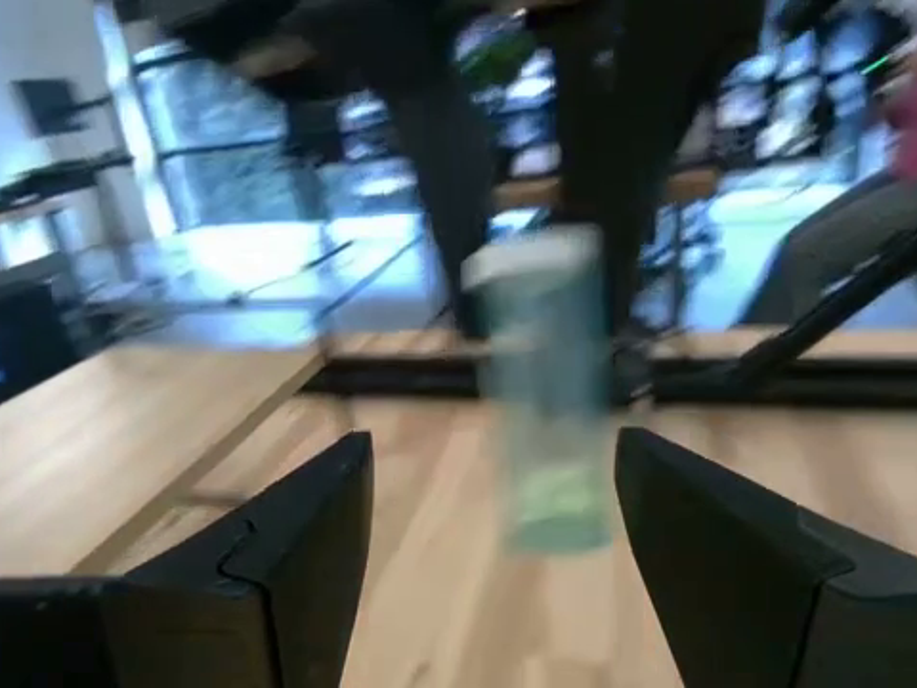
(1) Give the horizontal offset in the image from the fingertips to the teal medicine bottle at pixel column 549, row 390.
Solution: Right 13 mm
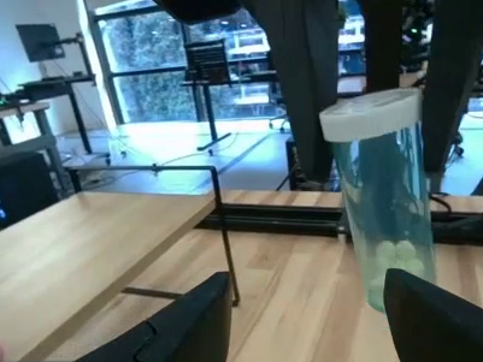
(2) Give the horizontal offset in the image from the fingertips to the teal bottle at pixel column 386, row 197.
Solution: Right 21 mm
